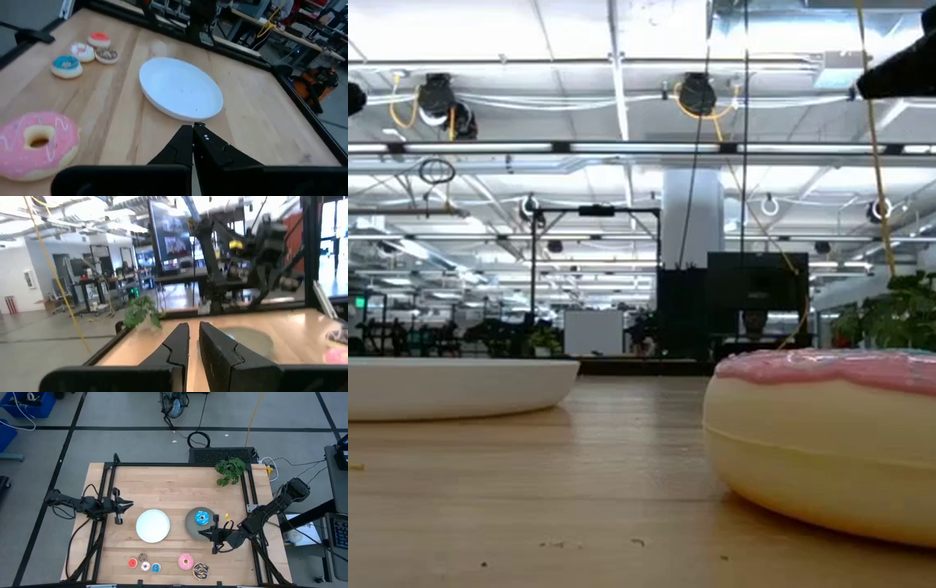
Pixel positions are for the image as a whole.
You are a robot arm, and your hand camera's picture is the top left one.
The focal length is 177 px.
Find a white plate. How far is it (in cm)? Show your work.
Position in the image: (181, 89)
Opposite edges: (139, 69), (221, 110)
Size in the image = √((221 − 139)² + (110 − 69)²) = 92 px
True size ≈ 18.7 cm
Distance from the camera = focal length × true size ÷ size in the image = 177 × 18.7 ÷ 92 = 36.0 cm
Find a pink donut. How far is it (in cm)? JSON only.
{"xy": [35, 144], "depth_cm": 20.6}
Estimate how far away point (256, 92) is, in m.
0.529
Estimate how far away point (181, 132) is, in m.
0.090
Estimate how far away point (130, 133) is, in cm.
27.1
